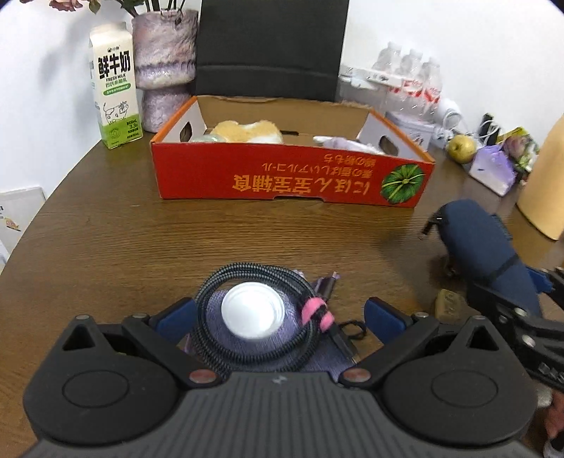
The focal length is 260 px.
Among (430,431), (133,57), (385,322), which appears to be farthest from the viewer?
(133,57)

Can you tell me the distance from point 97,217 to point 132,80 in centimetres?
26.7

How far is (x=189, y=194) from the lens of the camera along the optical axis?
28.0cm

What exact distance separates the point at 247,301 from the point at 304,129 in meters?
0.384

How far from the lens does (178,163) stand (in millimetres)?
250

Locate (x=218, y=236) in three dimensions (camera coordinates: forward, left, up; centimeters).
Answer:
(24.7, 5.9, -0.2)

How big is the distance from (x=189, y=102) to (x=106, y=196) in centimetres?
19.5

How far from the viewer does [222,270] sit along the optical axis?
18.4 cm

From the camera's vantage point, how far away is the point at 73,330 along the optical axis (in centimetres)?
6.8

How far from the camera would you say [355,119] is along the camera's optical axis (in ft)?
1.479

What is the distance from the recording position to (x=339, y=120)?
45.0cm

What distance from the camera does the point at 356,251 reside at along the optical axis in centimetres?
25.0

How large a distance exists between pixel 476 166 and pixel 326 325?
20.47 inches

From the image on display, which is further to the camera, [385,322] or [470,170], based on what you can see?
[470,170]

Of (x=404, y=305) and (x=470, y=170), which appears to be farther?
(x=470, y=170)

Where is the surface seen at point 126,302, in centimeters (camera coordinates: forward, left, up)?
(18.1, 12.4, -5.4)

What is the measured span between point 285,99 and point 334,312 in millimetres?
375

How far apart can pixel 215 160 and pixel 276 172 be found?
64 millimetres

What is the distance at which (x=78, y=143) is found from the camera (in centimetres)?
50.5

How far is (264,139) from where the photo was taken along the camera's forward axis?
0.306 m

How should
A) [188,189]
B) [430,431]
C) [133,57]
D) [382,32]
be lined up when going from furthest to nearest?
[382,32], [133,57], [188,189], [430,431]

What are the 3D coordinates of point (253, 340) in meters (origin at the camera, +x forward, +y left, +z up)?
(0.155, 0.017, -0.066)
